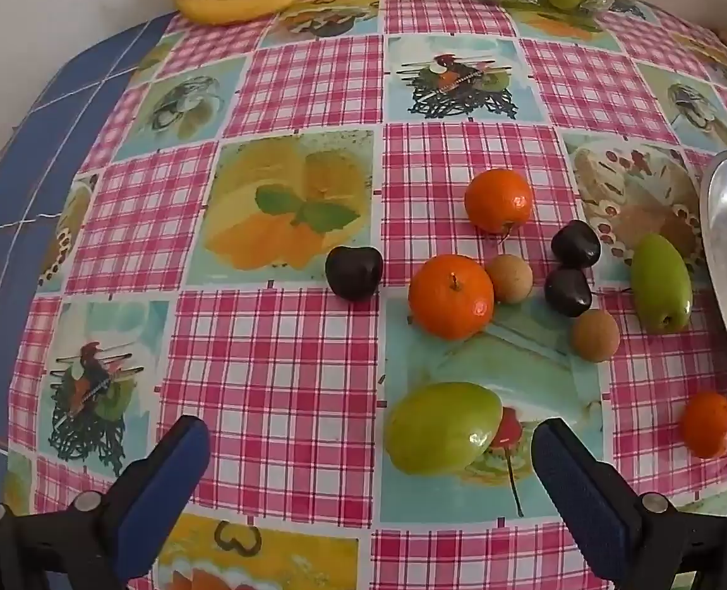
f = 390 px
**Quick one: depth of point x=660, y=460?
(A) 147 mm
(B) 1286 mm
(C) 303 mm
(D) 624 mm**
A

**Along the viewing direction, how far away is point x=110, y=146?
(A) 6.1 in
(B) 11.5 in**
B

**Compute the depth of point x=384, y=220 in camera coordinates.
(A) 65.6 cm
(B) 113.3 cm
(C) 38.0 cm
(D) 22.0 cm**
D

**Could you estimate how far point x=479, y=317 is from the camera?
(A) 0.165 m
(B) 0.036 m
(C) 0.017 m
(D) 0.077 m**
A

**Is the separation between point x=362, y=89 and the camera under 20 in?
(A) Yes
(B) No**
A

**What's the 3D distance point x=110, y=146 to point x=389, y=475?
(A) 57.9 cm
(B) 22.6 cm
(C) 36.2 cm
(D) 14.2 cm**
C

